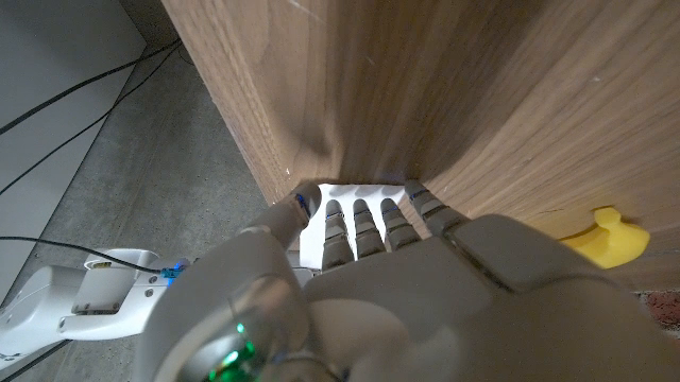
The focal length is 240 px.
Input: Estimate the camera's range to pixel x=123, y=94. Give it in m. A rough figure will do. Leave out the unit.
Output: 1.11
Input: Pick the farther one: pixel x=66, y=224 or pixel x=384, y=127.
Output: pixel x=66, y=224
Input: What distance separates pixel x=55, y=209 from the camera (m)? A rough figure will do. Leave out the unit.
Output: 1.02
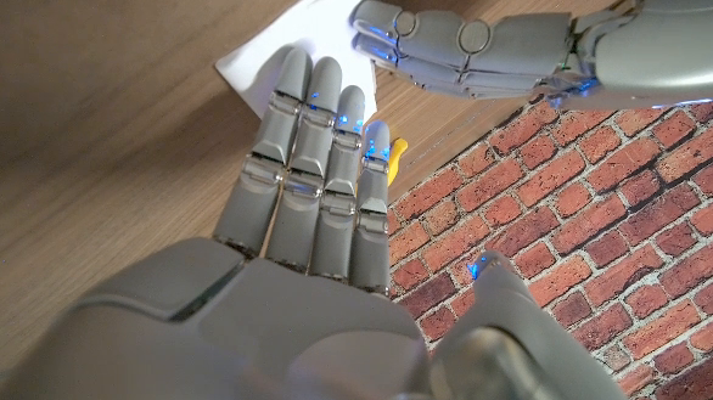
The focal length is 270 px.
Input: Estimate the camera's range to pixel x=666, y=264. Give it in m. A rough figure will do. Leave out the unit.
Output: 0.64
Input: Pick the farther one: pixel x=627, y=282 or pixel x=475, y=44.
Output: pixel x=627, y=282
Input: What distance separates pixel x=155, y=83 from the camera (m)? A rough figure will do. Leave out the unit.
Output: 0.11
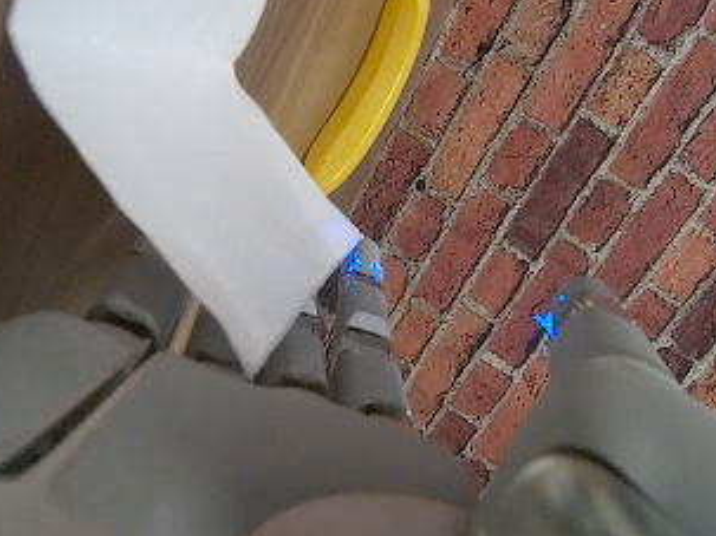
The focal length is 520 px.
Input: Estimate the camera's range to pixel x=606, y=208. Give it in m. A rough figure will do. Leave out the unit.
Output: 0.73
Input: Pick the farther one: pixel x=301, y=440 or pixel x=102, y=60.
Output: pixel x=102, y=60
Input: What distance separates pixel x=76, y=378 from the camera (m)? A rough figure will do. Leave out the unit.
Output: 0.07
